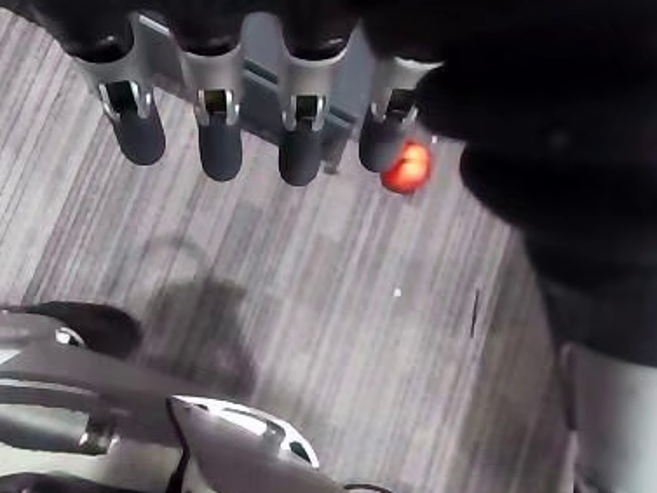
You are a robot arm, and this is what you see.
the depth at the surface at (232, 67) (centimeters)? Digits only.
14.2

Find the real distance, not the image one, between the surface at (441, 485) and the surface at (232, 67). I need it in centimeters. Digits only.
63.6

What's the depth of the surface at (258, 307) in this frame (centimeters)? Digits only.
59.1

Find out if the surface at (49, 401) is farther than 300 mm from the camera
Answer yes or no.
No.

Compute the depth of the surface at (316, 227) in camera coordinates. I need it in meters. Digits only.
0.628

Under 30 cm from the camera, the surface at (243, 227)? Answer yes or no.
No.

